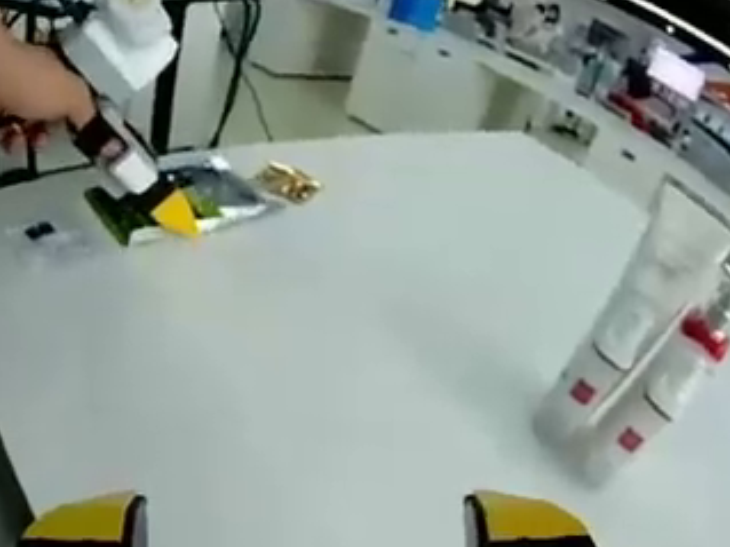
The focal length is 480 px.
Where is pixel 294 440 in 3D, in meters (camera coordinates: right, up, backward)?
(-0.039, -0.094, -0.260)

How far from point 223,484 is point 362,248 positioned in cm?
27.0

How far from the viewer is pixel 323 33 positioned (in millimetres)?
3439

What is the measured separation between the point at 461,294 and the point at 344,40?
3.66m

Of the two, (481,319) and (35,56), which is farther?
(481,319)

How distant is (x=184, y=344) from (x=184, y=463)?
8.6 centimetres

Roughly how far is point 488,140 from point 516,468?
2.564 ft

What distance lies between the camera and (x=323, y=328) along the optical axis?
13.54 inches

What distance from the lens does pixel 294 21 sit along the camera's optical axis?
3.26m

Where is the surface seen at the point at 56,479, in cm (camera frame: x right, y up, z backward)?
(-14.8, -10.1, -18.5)

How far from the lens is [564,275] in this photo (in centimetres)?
55.5

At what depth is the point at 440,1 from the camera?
2794 mm

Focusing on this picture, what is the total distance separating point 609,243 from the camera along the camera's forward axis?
71.7cm

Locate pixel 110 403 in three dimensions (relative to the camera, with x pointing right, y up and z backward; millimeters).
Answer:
(-138, -72, -234)

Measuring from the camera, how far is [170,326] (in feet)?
0.97

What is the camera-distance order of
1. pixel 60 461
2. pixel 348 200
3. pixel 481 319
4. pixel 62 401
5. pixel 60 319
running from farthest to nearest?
pixel 348 200 → pixel 481 319 → pixel 60 319 → pixel 62 401 → pixel 60 461

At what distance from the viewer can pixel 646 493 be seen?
1.012ft

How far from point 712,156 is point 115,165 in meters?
4.92

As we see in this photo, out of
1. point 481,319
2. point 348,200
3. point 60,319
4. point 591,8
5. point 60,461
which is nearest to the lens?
point 60,461

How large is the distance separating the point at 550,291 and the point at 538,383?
16.2cm

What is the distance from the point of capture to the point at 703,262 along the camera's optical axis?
250 millimetres

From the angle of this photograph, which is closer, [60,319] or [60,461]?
[60,461]

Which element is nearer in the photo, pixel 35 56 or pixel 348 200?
pixel 35 56
